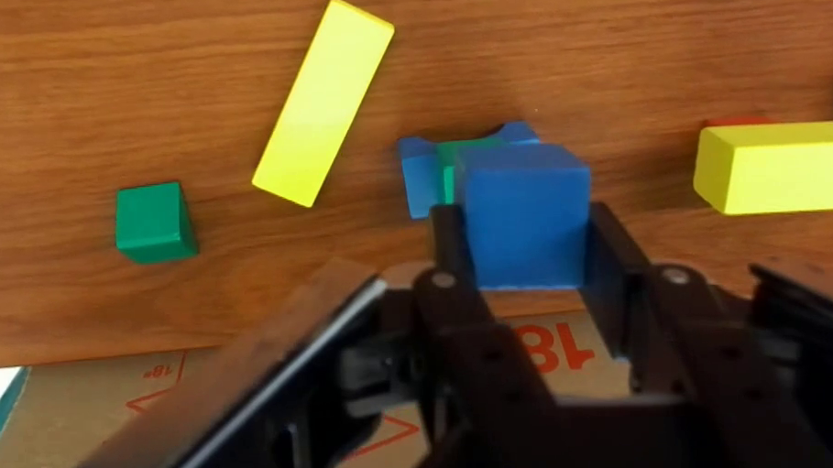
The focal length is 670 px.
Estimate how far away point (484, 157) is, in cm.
17.3
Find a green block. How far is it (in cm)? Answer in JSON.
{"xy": [155, 235], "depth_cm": 30.0}
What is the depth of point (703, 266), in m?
0.34
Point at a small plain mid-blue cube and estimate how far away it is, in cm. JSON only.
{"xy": [521, 182], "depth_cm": 15.9}
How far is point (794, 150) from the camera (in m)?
0.26
